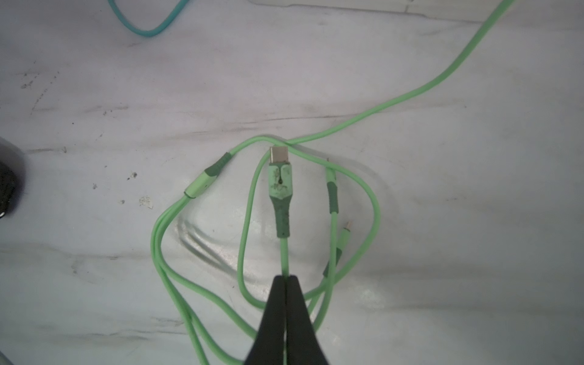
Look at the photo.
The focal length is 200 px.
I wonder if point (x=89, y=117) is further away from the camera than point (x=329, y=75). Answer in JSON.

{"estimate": true}

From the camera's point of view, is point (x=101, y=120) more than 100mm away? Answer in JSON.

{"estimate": true}

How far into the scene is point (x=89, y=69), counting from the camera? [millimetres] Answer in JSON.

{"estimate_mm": 181}

